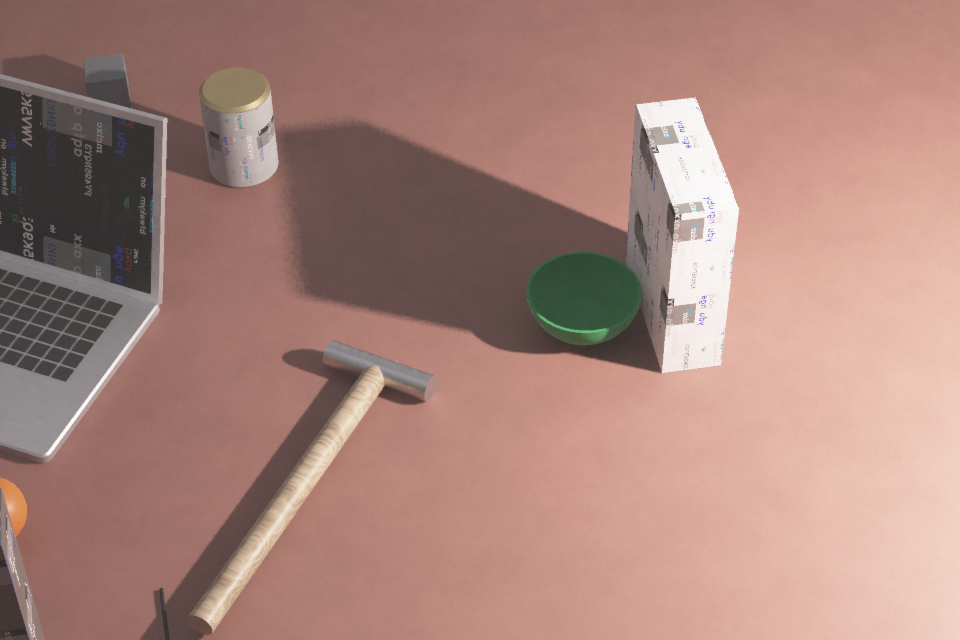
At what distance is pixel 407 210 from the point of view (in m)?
2.050

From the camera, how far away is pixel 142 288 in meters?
1.936

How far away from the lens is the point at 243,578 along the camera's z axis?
169.1 centimetres

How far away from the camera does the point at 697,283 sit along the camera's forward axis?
180.2 cm

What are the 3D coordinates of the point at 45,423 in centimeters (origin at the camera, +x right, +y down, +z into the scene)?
(-40.8, 9.7, 182.8)

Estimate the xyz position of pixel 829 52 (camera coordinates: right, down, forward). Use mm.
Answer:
(401, -307, 2232)

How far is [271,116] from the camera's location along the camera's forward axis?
2.042m

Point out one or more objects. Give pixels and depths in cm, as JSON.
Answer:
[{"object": "box", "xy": [680, 233], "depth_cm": 175.2}, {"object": "can", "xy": [239, 127], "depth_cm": 201.4}]

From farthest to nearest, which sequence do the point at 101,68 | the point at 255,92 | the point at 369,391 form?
the point at 101,68, the point at 255,92, the point at 369,391

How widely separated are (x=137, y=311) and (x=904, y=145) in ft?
2.761

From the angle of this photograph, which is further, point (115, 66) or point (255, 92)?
point (115, 66)

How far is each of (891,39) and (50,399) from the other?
104.8 cm

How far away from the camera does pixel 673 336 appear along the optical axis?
6.061ft

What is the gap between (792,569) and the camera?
1715 millimetres

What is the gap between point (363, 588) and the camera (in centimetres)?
170.5

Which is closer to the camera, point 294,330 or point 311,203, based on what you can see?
point 294,330

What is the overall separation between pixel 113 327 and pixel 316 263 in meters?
0.218

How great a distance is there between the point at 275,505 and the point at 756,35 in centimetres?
87.5
